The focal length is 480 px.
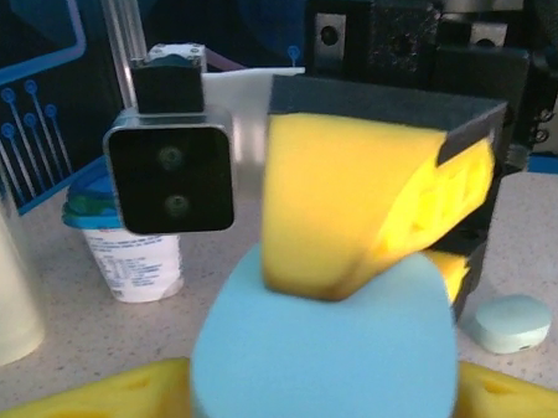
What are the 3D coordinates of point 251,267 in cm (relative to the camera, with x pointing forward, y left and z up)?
(9.2, 0.5, -1.1)

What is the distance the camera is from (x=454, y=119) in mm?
95

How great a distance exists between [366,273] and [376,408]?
0.086 feet

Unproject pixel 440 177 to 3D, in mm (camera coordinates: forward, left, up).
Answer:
(90, -31, 6)

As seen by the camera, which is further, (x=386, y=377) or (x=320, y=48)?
(x=320, y=48)

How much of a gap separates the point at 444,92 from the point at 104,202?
1.058 feet

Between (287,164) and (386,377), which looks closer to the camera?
(386,377)

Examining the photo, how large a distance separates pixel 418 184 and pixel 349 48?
0.244 feet

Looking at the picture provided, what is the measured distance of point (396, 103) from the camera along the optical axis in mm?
104

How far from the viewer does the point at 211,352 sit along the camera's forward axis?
0.071 metres

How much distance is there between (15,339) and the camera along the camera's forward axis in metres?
0.387

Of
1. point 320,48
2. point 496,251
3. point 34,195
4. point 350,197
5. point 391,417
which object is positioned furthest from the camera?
point 34,195

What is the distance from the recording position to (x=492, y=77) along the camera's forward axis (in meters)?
0.124

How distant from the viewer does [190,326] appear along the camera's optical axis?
41.0 cm

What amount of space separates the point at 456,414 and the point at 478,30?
0.330 ft

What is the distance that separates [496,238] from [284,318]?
1.516 ft

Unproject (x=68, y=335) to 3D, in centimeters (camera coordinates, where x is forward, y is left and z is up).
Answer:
(41.3, 17.5, -10.6)

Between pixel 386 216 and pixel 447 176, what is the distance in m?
0.020

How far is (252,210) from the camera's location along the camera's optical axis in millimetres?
574

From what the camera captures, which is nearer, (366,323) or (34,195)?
(366,323)

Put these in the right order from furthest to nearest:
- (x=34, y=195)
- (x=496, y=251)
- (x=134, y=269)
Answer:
(x=34, y=195), (x=496, y=251), (x=134, y=269)

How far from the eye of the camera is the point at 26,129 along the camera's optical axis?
648mm

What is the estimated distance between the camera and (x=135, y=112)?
6.59 inches
